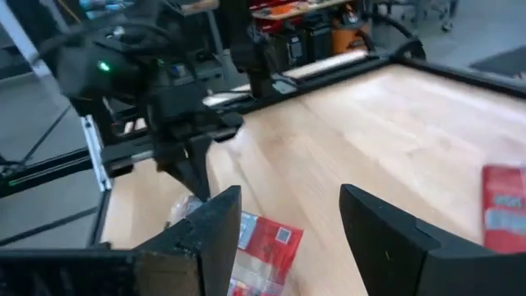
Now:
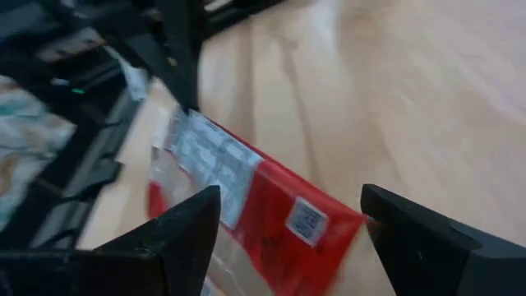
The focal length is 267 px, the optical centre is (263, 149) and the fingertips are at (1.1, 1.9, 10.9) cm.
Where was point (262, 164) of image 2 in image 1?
[260, 217]
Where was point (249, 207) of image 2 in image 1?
[254, 237]
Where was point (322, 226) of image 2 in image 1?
[289, 236]
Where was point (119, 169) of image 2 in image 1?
[110, 245]
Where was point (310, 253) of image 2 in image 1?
[286, 246]
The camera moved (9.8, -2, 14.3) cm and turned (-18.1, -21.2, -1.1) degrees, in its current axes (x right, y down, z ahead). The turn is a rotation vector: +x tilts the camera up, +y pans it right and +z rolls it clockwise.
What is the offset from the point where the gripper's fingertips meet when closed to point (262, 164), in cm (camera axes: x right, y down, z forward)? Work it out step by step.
Match in image 1: (260, 217)
Lens distortion: small
With the camera's turn undone = (260, 217) rotated by (18.1, 21.2, 1.1) degrees = (362, 133)
Parallax in x = 362 - 262 = 100 px
Pixels from centre = 362 - 263 = 99 px
Depth = (focal length * move right - pixels from centre * move ahead) / parallax = (267 * 9.8 - 99 * 14.3) / 100 = (2616.6 - 1415.7) / 100 = 1200.9 / 100 = 12.0 cm
Right of the camera = (x - centre x) * depth / focal length = (262 - 263) * 12.0 / 267 = 0.0 cm
Down from the camera = (y - centre y) * depth / focal length = (164 - 149) * 12.0 / 267 = 0.7 cm
From the fingertips = (right, down, depth) - fingertips = (0.0, 0.7, 12.0) - (1.1, 1.9, 10.9) = (-1.1, -1.2, 1.1) cm
If I closed now, would that point be between the fingertips? maybe
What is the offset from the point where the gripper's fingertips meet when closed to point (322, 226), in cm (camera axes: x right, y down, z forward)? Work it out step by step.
Match in image 1: (289, 236)
Lens distortion: small
With the camera's turn undone = (289, 236) rotated by (18.1, 21.2, 1.1) degrees = (393, 154)
Parallax in y = 154 - 226 = -72 px
Pixels from centre = 154 - 149 = 5 px
Depth = (focal length * move down - pixels from centre * move ahead) / parallax = (267 * (-2) - 5 * 14.3) / (-72) = (-534 - 71.5) / (-72) = -605.5 / (-72) = 8.4 cm
Right of the camera = (x - centre x) * depth / focal length = (322 - 263) * 8.4 / 267 = 1.9 cm
Down from the camera = (y - centre y) * depth / focal length = (226 - 149) * 8.4 / 267 = 2.4 cm
From the fingertips = (right, down, depth) - fingertips = (1.9, 2.4, 8.4) - (1.1, 1.9, 10.9) = (0.8, 0.5, -2.5) cm
If I closed now, would that point be between the fingertips? maybe
